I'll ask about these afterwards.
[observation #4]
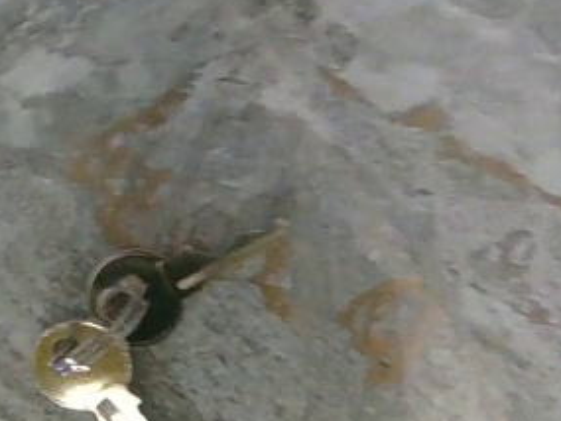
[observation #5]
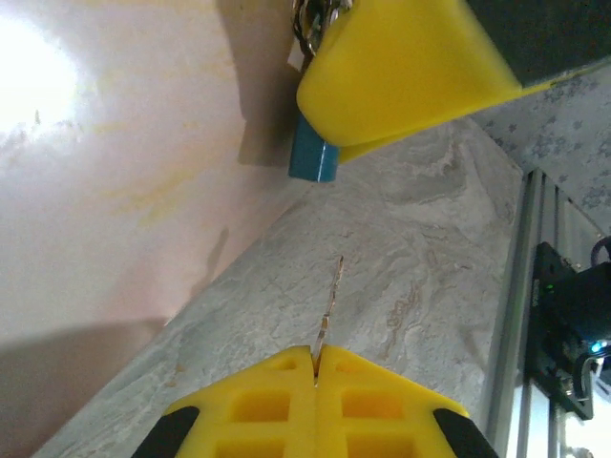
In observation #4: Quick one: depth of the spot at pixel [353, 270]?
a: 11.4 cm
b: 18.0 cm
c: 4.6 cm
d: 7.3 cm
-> a: 11.4 cm
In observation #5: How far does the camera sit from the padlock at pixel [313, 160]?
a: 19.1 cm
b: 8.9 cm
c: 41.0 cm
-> b: 8.9 cm
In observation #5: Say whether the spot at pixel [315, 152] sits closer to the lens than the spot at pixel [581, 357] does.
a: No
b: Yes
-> b: Yes
